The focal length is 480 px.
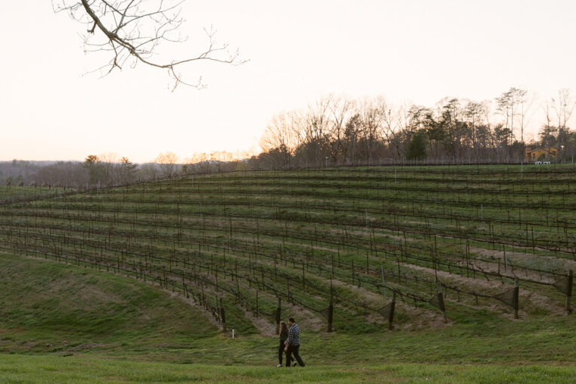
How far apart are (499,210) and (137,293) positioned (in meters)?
30.9

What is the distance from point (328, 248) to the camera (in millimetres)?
36865

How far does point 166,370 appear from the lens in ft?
40.3

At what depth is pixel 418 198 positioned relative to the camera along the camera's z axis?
5140 centimetres

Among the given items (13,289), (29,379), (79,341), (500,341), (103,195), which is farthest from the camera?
(103,195)

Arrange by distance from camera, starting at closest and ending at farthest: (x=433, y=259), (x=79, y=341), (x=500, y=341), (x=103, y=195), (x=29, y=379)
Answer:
(x=29, y=379)
(x=500, y=341)
(x=79, y=341)
(x=433, y=259)
(x=103, y=195)

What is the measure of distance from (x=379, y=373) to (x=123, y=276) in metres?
28.3

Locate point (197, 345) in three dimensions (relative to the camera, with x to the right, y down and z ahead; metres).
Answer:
(-4.01, 6.84, 21.02)

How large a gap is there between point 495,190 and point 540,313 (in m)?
32.2

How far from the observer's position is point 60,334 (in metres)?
26.7

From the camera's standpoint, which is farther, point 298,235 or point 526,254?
point 298,235

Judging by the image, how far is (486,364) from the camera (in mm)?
13044

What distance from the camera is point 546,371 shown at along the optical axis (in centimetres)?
896

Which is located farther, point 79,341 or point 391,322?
point 79,341

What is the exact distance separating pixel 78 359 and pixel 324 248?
900 inches

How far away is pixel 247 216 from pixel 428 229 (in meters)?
20.4

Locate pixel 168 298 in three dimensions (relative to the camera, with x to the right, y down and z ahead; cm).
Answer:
(-726, 649, 2871)

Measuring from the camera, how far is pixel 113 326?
26943mm

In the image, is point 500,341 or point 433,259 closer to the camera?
point 500,341

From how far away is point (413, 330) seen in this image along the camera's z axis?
20.2 metres

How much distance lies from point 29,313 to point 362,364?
25.8 meters

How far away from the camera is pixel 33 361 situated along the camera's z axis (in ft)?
49.4

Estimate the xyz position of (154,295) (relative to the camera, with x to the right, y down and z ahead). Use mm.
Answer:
(-8383, 6494, 29554)
